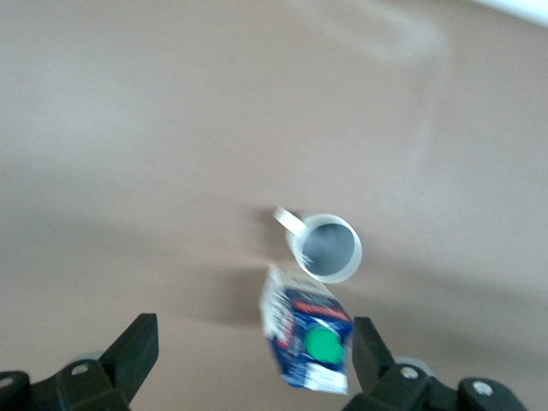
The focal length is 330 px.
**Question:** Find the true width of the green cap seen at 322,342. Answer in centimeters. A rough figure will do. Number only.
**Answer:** 3

